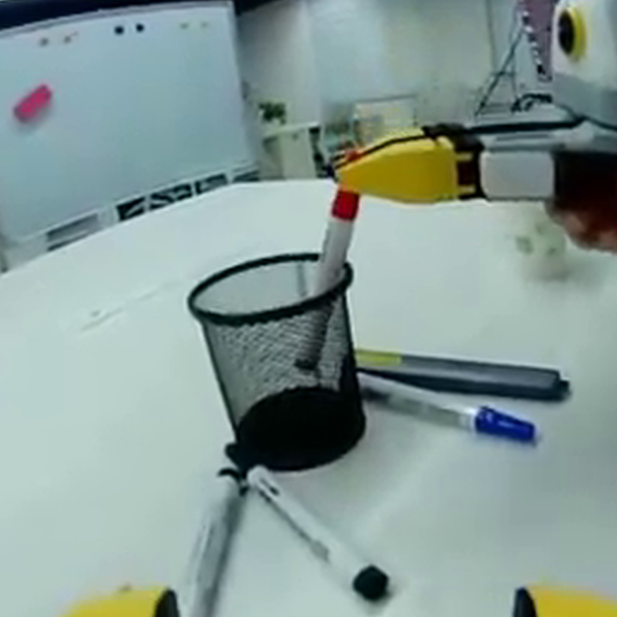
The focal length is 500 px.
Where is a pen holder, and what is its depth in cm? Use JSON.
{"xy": [276, 336], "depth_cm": 23.3}
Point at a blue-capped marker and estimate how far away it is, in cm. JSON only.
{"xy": [410, 400], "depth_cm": 30.6}
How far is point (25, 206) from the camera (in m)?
1.097
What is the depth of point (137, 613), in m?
0.088
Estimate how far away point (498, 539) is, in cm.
21.1
